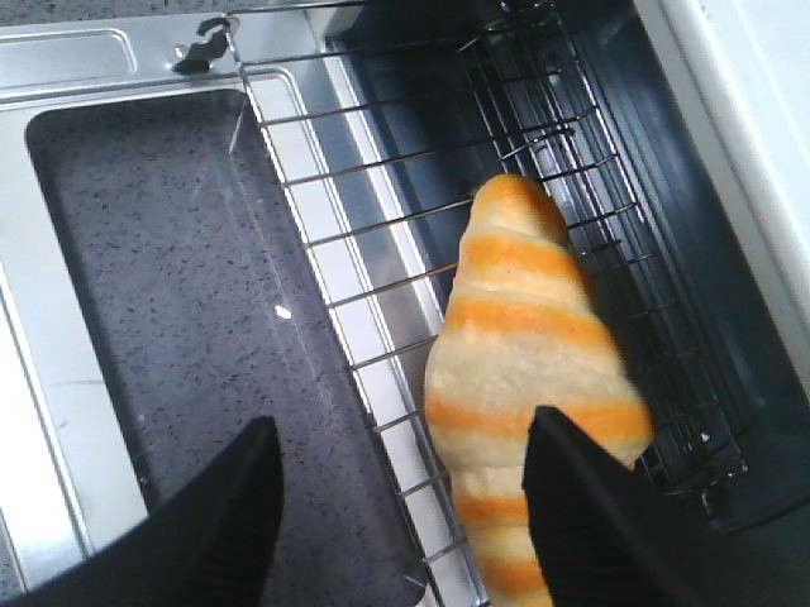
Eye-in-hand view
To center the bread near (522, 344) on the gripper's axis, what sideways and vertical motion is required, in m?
right: 0.039, down: 0.021
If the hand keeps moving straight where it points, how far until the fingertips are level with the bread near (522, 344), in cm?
9.3
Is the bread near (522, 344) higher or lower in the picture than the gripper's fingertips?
higher
